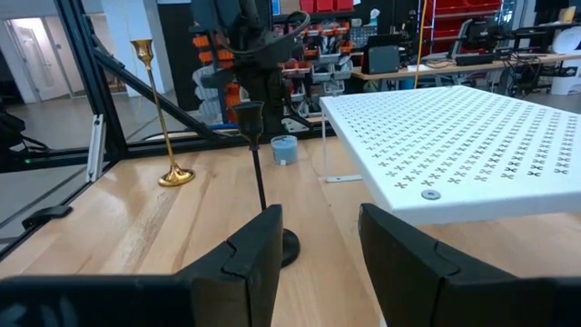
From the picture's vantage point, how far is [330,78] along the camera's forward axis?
7.043 ft

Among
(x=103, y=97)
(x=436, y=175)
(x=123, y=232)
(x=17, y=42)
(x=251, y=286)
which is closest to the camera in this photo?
(x=251, y=286)

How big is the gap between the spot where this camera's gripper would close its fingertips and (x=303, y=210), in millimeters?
308

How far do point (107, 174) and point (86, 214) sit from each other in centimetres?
17.1

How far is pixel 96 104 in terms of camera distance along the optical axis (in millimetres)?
616

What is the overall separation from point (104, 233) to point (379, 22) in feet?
13.30

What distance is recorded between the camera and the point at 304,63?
2.15 metres

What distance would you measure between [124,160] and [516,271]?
28.61 inches

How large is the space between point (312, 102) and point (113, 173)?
1850 millimetres

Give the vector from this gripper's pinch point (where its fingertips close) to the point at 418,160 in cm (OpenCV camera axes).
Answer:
(7.7, -2.2, 9.4)

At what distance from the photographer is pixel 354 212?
398 mm

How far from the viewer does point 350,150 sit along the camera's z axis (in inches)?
9.63

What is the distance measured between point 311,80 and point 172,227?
1.94m

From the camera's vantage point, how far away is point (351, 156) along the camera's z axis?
0.24m

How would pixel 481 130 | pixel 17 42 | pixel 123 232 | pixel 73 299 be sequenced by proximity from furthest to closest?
pixel 17 42 > pixel 123 232 > pixel 481 130 > pixel 73 299

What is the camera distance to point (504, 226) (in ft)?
1.13

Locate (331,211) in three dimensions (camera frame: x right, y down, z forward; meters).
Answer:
(0.055, 0.063, 0.405)

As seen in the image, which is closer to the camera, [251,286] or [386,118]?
[251,286]

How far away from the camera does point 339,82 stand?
2.17m

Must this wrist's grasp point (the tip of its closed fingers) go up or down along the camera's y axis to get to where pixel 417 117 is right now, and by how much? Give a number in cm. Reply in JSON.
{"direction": "up", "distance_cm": 6.7}

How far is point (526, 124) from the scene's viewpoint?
252 mm

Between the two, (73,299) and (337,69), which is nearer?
(73,299)

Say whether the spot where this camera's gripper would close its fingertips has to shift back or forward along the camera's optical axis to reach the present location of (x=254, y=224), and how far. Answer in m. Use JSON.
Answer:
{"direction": "back", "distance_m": 0.024}

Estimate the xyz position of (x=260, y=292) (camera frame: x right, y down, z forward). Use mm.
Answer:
(-7, 30, 70)

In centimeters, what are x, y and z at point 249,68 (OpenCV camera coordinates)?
(-6.6, -15.2, 46.0)

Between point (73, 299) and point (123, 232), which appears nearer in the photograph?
point (73, 299)

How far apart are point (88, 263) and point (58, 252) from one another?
0.06m
